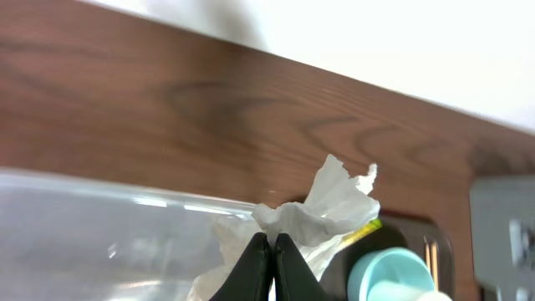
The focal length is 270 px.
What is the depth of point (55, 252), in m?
0.28
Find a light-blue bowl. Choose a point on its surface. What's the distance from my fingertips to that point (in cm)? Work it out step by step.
Where the fingertips would meet: at (267, 247), depth ~ 9.5 cm
Light-blue bowl: at (393, 264), depth ~ 38.6 cm
Forward = object depth - fingertip depth = 38.6 - 9.5 = 29.1 cm
Right of the fingertips ~ 17.7 cm
Down from the fingertips ~ 12.8 cm
Total distance = sqrt(forward**2 + right**2 + down**2) = sqrt(29.1**2 + 17.7**2 + 12.8**2) = 36.4 cm
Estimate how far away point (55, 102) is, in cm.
30.9
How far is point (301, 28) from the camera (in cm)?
34.8
